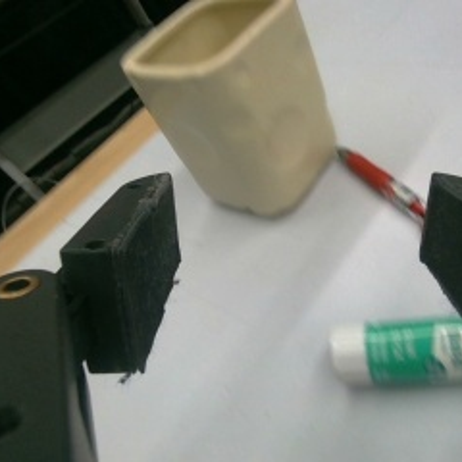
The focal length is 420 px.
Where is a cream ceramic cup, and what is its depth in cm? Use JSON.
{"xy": [220, 70], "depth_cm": 19.0}
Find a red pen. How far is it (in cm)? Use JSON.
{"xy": [391, 187], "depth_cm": 24.0}
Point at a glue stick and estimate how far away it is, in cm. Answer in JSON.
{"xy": [405, 351], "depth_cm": 16.3}
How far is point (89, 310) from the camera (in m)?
0.077
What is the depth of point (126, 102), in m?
2.090
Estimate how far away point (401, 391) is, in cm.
17.6
